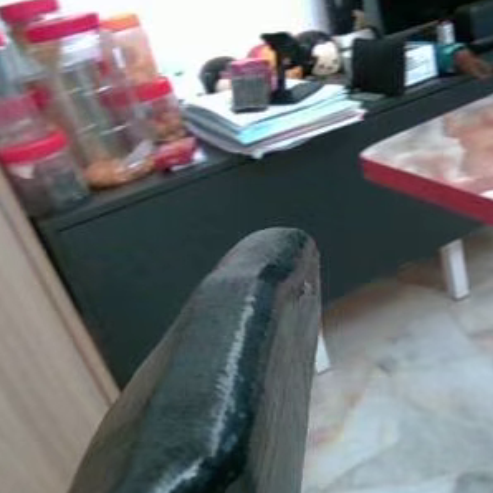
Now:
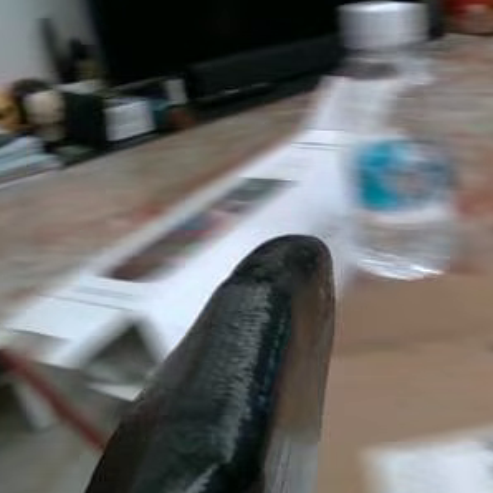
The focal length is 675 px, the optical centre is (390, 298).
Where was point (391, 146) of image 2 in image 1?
out of view
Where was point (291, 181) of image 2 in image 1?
out of view
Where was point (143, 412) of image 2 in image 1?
on the gripper
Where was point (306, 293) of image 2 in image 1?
on the gripper
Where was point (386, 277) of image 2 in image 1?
out of view
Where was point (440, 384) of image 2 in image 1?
out of view
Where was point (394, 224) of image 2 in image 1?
out of view
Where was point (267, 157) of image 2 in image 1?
out of view
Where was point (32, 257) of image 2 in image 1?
out of view
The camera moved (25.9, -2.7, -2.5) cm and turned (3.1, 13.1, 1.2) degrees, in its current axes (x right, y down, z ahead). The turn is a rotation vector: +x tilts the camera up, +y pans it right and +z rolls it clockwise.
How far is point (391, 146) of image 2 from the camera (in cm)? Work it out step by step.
Match in image 1: out of view, so can't triangulate
Estimated depth ≈ 32.4 cm
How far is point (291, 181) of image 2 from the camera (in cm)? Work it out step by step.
Match in image 1: out of view, so can't triangulate
Estimated depth ≈ 40.9 cm
